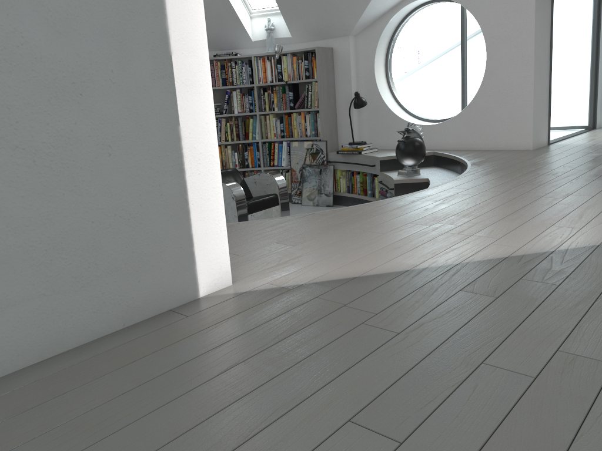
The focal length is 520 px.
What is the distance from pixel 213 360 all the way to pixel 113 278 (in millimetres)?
462

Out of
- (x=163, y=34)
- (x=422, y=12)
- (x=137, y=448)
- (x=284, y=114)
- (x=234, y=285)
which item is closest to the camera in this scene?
(x=137, y=448)

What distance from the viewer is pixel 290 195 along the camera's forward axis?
7.34 meters

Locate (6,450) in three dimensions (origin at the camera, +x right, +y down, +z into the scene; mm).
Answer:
(-626, 513, 1108)

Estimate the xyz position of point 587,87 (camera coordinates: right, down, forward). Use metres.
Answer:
(14.53, -6.23, 26.43)

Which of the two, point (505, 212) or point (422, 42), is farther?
point (422, 42)

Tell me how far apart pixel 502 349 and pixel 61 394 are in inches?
45.2

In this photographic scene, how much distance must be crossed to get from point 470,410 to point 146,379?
81 cm

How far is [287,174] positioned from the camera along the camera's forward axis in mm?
7289

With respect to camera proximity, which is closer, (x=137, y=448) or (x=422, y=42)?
(x=137, y=448)

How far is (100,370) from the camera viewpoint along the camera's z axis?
1.43 m

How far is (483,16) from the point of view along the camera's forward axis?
5.68m

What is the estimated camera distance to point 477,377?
4.13ft

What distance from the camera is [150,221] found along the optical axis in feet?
5.72

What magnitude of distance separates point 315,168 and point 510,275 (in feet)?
16.8

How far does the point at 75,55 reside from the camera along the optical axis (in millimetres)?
1513

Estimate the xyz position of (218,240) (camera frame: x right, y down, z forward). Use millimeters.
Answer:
(-311, 116, 1974)

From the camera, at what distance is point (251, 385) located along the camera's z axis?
130cm

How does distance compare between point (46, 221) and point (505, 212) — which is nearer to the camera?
point (46, 221)

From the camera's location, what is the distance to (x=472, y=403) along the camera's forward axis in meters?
1.16

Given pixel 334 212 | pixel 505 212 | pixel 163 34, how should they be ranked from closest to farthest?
pixel 163 34 < pixel 505 212 < pixel 334 212

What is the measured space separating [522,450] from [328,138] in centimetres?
616

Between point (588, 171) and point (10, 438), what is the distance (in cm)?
416
